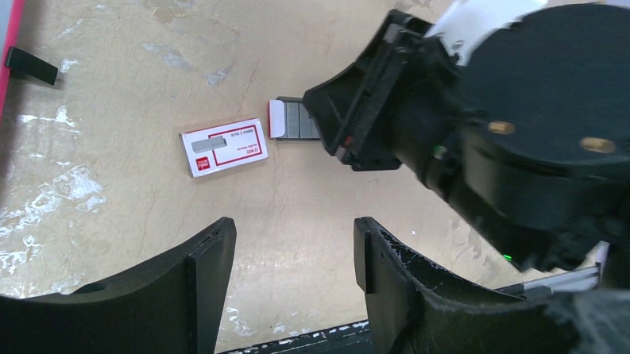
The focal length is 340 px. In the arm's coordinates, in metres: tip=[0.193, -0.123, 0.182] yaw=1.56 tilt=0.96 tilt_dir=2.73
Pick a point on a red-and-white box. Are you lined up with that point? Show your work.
Red-and-white box: at (223, 147)
Where the gripper would land, going straight down: (207, 198)
Offset right in the picture ~ 0.009 m
Offset up in the picture ~ 0.044 m
Picture right, in the arm's axes = (cos(yaw), sin(yaw)) = (cos(1.56), sin(1.56)) = (0.011, 1.000)
Picture up, in the arm's axes = (-sin(yaw), cos(yaw)) = (-1.000, 0.011)
Move = offset right * picture right + offset up * picture up = 0.009 * (0.011, 1.000) + 0.044 * (-1.000, 0.011) = (-0.044, 0.009) m
Goal = tip + move = (0.193, -0.123) + (-0.044, 0.009) = (0.149, -0.114) m
Distance to move = sqrt((-0.044)**2 + 0.009**2) = 0.045 m
Lined up (within 0.02 m)? 0.045 >= 0.02, so no
